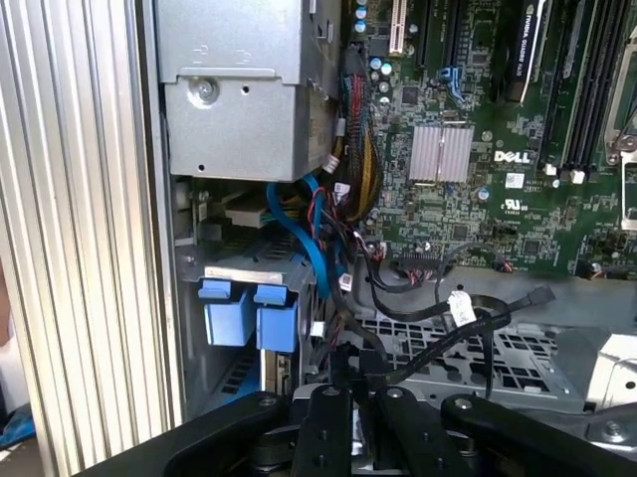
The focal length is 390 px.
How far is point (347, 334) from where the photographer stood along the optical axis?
1.082 ft

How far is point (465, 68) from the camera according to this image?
0.944 ft

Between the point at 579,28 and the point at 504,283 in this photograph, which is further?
the point at 504,283

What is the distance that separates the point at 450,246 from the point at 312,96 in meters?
0.186

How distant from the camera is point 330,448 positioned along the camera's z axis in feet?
0.274

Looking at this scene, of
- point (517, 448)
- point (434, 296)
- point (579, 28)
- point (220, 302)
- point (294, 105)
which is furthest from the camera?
point (434, 296)

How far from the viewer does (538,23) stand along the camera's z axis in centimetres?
21.6

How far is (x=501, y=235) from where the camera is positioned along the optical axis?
1.045ft

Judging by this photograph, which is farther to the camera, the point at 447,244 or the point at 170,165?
the point at 447,244

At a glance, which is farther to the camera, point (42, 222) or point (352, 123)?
point (42, 222)

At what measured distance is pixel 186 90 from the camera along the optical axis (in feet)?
0.594

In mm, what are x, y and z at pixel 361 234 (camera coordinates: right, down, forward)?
(35, -8, 324)

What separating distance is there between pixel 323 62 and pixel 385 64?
90mm

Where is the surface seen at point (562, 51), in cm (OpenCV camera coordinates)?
(16.6, -13.2, 26.6)

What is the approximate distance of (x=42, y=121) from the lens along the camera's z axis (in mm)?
377

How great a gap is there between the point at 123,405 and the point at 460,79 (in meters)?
0.491

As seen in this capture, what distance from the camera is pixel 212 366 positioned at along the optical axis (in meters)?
0.282

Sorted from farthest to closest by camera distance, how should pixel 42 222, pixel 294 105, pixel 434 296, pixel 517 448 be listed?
pixel 42 222
pixel 434 296
pixel 294 105
pixel 517 448

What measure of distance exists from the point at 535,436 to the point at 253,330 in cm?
17.5

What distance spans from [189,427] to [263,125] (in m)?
0.131

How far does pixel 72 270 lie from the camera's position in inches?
16.44

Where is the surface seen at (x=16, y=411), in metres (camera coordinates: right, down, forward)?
(-0.464, 0.258, 0.596)

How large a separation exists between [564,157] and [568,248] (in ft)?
0.265
